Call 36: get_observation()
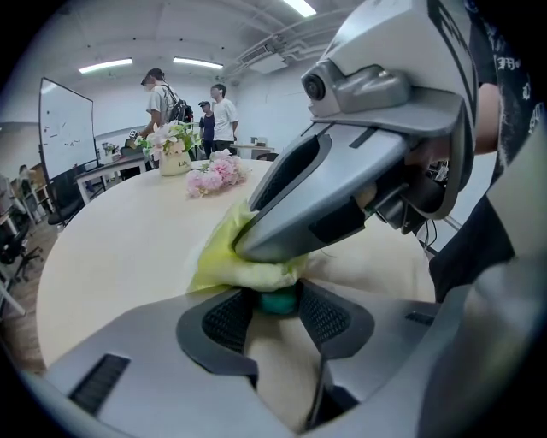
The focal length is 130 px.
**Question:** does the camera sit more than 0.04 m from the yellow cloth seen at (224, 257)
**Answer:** Yes

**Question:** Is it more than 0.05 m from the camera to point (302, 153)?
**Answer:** Yes

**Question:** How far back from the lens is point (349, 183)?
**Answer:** Approx. 0.051 m

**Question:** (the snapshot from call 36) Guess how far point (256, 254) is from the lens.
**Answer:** Approx. 0.089 m

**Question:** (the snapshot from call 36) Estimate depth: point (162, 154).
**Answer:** Approx. 0.329 m

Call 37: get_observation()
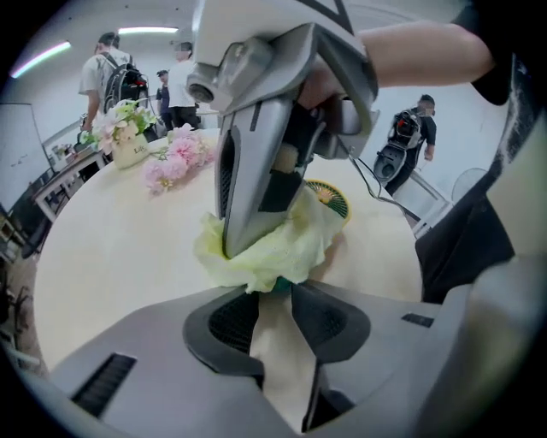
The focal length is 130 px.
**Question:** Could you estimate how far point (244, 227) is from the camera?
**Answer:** Approx. 0.085 m

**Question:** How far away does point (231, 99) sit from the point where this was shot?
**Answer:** Approx. 0.074 m

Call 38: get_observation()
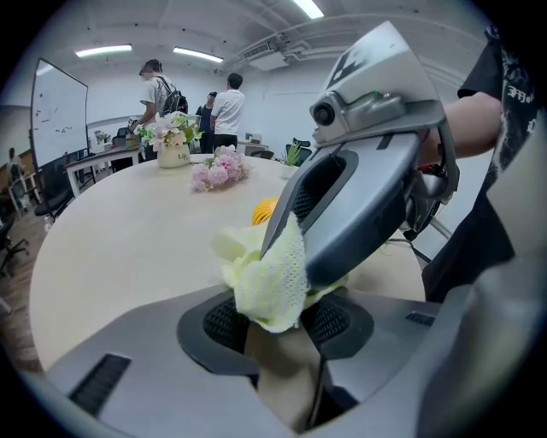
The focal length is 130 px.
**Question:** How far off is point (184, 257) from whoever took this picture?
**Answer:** Approx. 0.122 m

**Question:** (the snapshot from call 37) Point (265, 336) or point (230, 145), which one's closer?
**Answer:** Point (265, 336)

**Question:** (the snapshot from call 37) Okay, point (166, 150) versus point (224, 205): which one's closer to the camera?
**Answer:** Point (224, 205)

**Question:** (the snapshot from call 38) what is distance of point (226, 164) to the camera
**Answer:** Approx. 0.281 m

